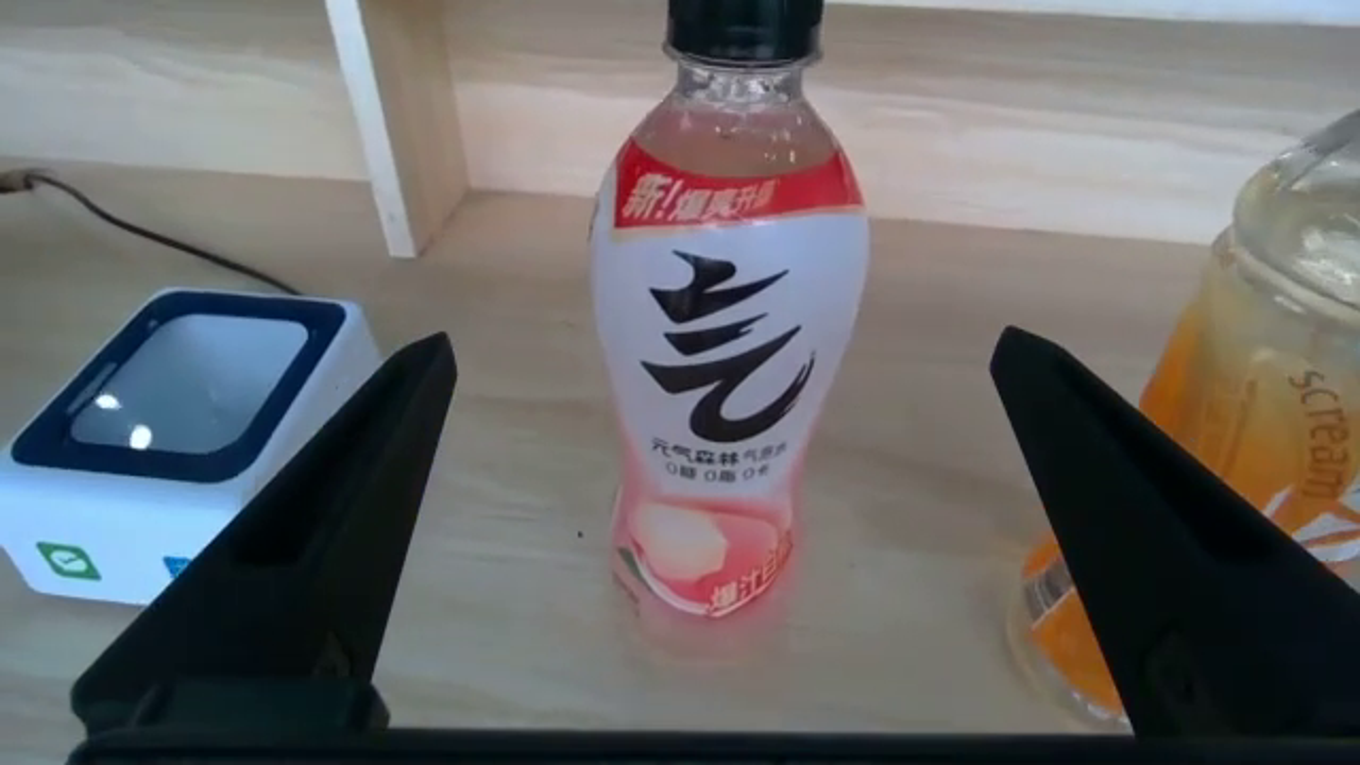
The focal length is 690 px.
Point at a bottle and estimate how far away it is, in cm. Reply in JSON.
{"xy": [729, 226], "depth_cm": 13.6}
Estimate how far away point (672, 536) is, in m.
0.196
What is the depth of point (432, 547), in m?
0.272
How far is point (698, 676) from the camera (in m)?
0.234
